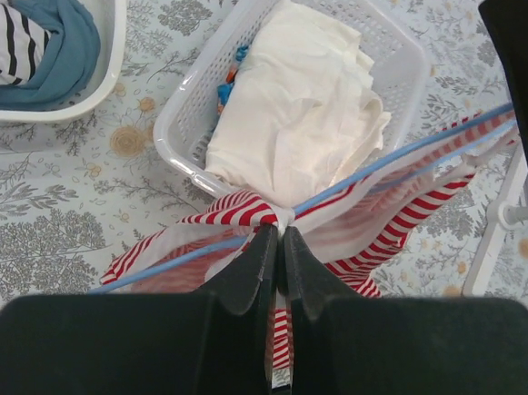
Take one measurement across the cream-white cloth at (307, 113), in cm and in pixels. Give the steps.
True size ≈ 20.5 cm
Edges: (235, 79), (378, 146)
Size in pixels = √((378 - 235)² + (146 - 79)²) = 158 px
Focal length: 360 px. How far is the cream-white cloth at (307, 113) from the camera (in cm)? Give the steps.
Distance = focal length × true size / size in pixels = 360 × 20.5 / 158 = 46.7 cm
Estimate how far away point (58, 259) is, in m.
0.399
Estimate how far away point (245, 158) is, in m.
0.440
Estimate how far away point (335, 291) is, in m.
0.081
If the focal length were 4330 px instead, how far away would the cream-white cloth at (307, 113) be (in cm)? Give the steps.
Distance = focal length × true size / size in pixels = 4330 × 20.5 / 158 = 561.8 cm
